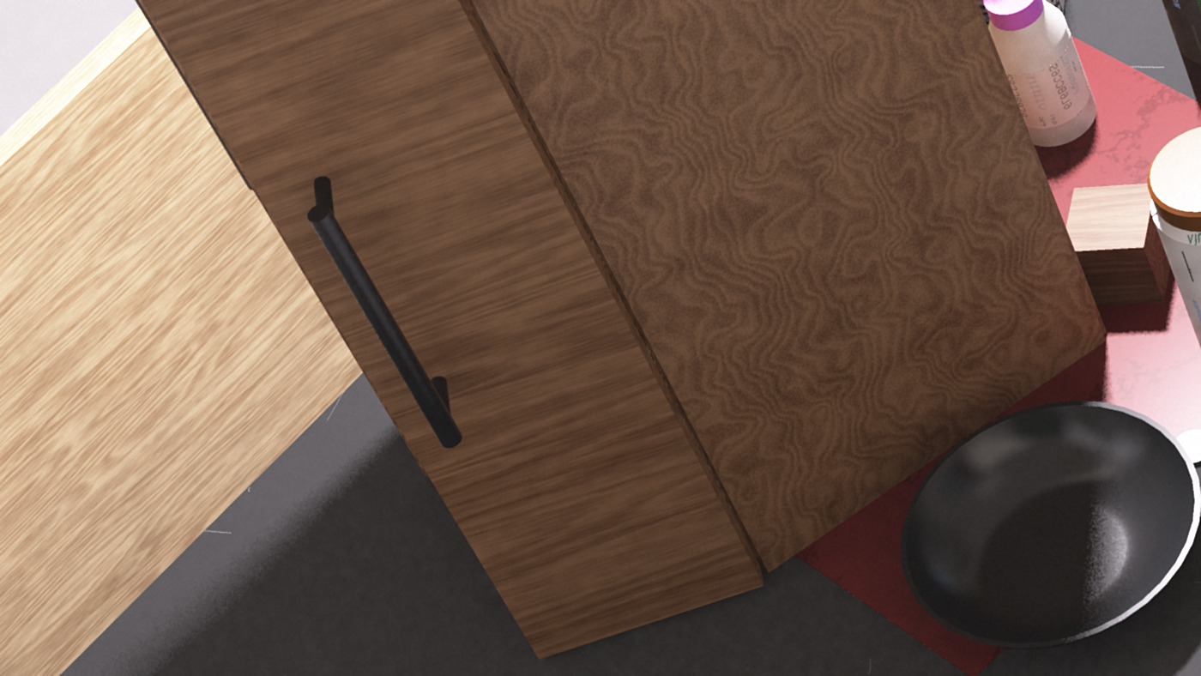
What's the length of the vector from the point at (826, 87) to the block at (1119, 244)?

0.8 ft

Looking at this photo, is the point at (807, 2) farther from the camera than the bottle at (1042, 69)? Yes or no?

no

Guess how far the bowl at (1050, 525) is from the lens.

6.6 ft

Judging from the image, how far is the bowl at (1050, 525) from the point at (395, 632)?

1.2 ft

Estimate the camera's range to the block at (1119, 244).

6.8 ft

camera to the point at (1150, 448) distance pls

6.5 ft

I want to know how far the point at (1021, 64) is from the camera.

7.0 ft

